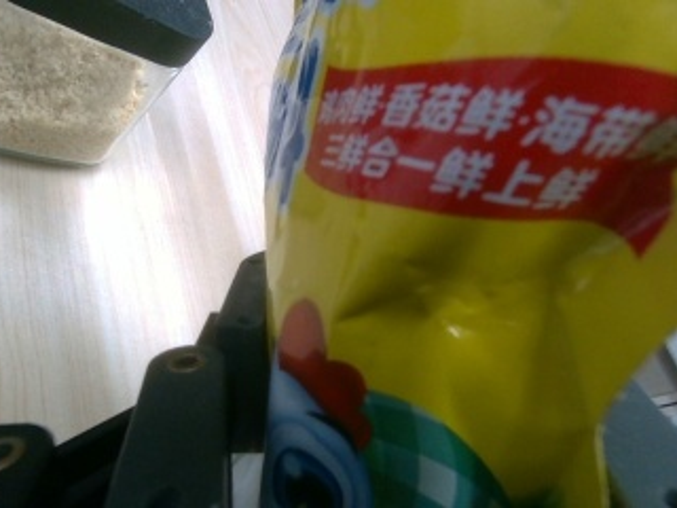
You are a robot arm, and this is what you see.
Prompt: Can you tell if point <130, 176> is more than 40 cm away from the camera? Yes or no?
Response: No

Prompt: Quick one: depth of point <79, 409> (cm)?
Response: 15

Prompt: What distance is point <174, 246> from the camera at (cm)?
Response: 21

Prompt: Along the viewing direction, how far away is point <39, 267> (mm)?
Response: 158

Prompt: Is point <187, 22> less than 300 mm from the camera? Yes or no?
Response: Yes

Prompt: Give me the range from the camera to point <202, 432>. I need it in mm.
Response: 61

